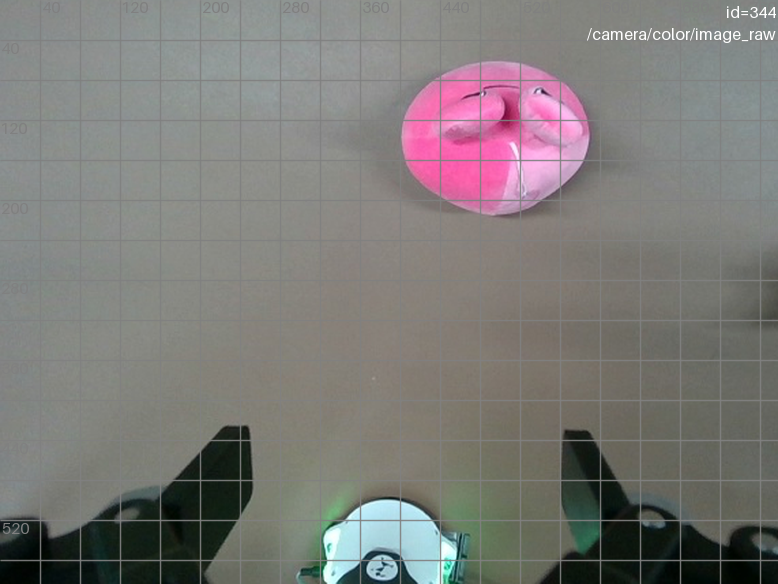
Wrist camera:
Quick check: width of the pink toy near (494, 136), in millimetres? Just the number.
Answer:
163
